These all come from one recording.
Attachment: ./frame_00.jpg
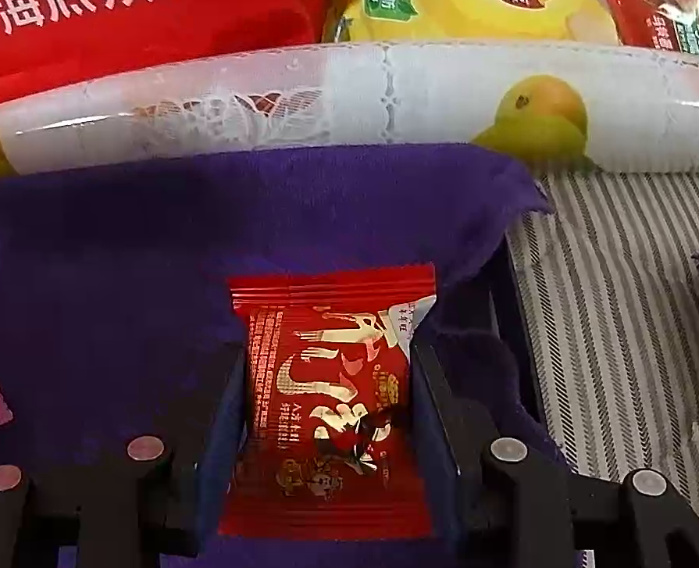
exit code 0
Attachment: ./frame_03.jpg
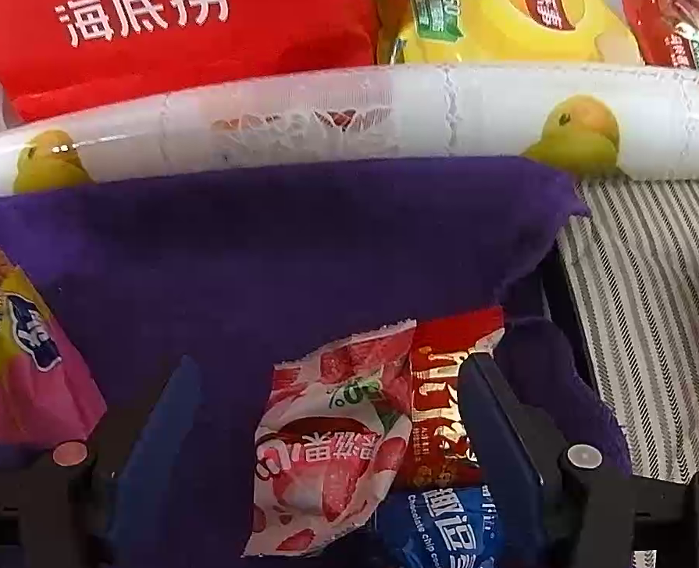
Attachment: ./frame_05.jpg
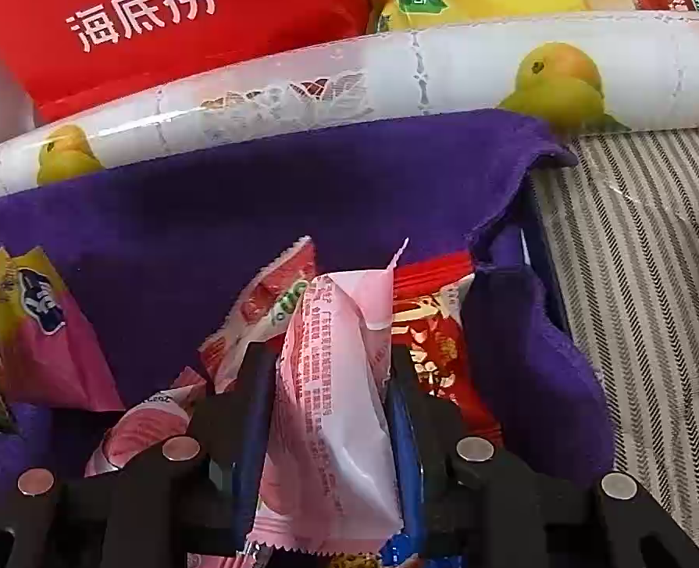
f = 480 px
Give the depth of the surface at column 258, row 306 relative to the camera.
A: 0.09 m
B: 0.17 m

B

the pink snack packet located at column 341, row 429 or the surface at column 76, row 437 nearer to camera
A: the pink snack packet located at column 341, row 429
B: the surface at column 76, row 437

A

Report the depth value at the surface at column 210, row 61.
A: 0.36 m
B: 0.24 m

B

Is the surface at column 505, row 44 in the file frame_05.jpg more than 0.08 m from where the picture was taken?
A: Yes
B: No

A

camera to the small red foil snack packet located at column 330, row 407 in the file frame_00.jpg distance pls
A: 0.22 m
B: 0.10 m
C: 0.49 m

B

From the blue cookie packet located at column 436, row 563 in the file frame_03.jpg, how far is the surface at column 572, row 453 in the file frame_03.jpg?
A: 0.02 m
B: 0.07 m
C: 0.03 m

B

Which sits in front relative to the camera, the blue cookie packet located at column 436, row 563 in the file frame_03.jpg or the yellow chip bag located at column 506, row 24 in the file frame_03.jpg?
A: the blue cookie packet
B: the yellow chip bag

A

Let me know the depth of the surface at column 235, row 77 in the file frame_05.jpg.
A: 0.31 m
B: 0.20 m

B

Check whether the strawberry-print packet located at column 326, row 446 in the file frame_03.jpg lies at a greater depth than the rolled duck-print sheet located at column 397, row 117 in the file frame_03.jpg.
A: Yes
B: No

B

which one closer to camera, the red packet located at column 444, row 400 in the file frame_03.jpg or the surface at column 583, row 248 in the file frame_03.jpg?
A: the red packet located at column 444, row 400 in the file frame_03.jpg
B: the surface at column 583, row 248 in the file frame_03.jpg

A

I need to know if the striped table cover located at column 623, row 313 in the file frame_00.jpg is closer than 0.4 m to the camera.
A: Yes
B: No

A

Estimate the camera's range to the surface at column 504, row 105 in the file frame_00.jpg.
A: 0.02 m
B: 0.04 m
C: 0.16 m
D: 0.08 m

C

